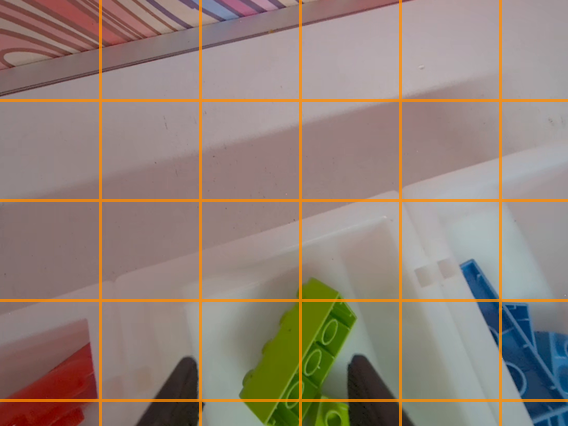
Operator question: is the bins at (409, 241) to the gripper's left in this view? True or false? false
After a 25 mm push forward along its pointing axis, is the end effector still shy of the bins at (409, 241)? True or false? true
